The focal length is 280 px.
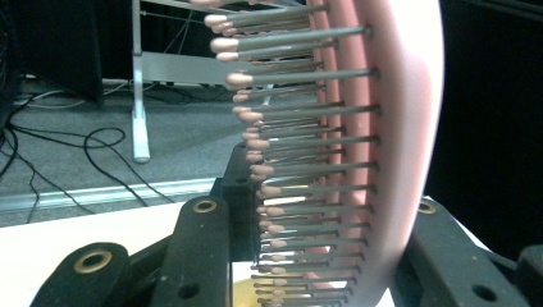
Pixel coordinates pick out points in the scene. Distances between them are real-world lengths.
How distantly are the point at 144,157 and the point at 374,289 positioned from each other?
1377 mm

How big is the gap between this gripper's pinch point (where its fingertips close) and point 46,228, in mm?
354

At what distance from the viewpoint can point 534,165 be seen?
0.880 metres

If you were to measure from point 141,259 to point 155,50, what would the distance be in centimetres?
176.4

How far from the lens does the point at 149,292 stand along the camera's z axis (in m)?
0.060

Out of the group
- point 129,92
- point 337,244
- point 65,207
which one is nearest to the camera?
point 337,244

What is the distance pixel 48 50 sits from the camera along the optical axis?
1.332 metres

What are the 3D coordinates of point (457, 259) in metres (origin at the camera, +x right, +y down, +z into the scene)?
(0.038, 0.021, 0.056)

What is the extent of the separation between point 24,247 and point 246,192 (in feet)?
1.163

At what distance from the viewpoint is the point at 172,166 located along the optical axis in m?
1.333

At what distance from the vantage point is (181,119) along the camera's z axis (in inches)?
65.84

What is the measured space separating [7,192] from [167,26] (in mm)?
1067

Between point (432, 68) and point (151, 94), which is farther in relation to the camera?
point (151, 94)

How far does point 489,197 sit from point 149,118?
1655mm

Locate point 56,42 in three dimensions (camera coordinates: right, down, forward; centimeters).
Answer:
(-100.1, -52.0, 128.7)

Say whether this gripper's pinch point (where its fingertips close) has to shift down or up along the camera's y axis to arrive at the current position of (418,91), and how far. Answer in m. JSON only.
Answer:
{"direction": "up", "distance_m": 0.018}

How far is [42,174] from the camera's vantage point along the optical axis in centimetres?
111.7

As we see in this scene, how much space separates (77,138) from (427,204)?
5.208 feet

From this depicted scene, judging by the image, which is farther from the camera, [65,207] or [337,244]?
[65,207]

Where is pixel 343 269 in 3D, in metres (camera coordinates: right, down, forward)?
(0.019, 0.031, 0.073)

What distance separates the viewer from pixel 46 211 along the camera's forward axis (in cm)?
99.6

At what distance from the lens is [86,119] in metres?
1.454

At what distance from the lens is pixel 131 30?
1290 millimetres

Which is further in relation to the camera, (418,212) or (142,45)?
(142,45)

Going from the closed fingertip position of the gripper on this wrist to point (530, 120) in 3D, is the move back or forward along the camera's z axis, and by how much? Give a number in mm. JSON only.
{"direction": "forward", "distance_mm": 777}

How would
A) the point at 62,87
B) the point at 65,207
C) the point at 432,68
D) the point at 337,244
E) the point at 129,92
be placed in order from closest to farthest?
the point at 432,68 → the point at 337,244 → the point at 65,207 → the point at 62,87 → the point at 129,92

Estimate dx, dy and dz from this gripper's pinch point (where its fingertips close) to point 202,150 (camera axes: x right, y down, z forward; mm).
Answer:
(-376, -27, 1373)
